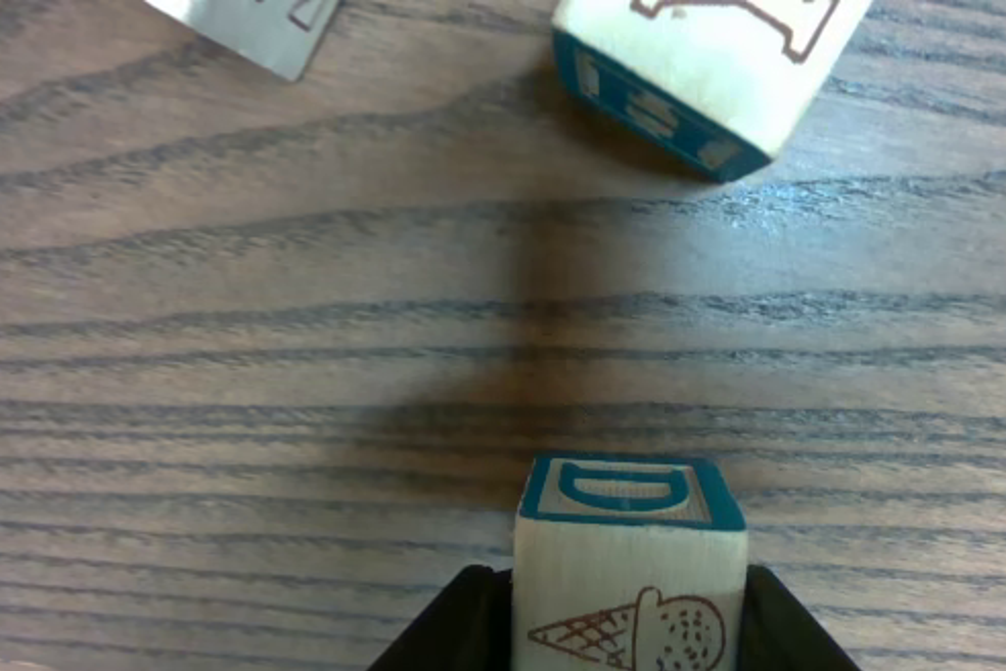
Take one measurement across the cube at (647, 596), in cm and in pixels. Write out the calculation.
Actual size: about 2.9 cm
Opposite edges: (513, 591), (742, 600)
Size in pixels = sqrt((742 - 513)^2 + (600 - 591)^2) = 229 px
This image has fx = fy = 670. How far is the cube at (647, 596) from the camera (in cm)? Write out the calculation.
Distance = focal length * actual size / size in pixels = 670 * 2.9 / 229 = 8.5 cm
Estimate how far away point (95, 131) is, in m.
0.105
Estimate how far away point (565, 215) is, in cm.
10.7
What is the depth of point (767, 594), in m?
0.082
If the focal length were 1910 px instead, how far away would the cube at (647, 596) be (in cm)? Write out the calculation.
Distance = focal length * actual size / size in pixels = 1910 * 2.9 / 229 = 24.2 cm
